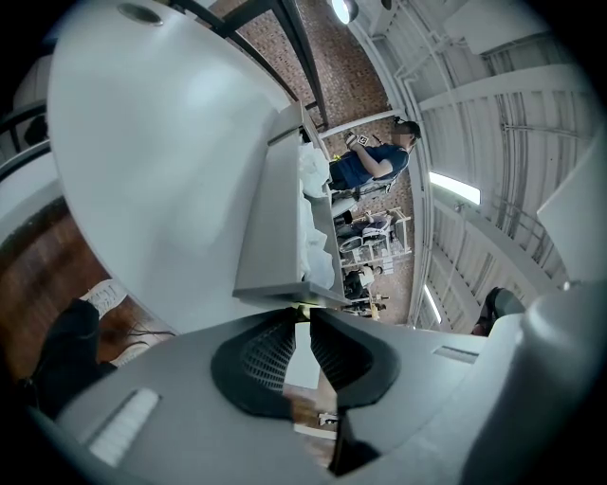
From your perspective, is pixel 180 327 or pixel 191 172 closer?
pixel 180 327

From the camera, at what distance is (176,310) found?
0.211 ft

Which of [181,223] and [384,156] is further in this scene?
[384,156]

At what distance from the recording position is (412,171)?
8.196ft

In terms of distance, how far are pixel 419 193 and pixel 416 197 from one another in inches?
4.40

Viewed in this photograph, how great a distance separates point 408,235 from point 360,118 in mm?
3023

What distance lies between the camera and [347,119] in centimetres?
225.3

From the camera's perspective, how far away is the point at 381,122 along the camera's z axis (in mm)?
2137

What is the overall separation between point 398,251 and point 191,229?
3.96m

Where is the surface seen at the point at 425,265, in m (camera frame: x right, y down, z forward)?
(3.493, 0.713, 3.333)

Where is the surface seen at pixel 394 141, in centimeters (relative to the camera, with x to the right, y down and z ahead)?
(76.7, -84.2, 94.3)

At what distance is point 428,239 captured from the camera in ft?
9.57

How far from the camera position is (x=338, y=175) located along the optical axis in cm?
109.2

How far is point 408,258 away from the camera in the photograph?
11.808 feet

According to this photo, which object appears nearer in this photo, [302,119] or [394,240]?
[302,119]

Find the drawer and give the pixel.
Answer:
(275,236)

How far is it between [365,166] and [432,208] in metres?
2.74

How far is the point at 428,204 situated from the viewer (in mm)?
2513
